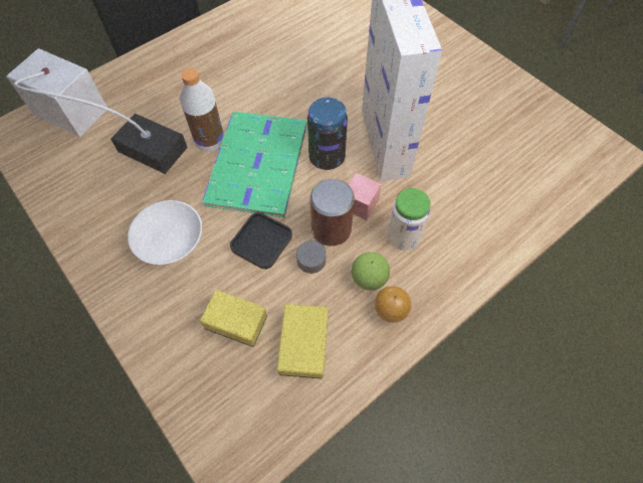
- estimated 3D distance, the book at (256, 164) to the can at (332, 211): 0.244 m
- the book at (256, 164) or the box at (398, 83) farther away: The book
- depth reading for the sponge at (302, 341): 0.787 m
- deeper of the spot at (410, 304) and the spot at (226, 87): The spot at (226, 87)
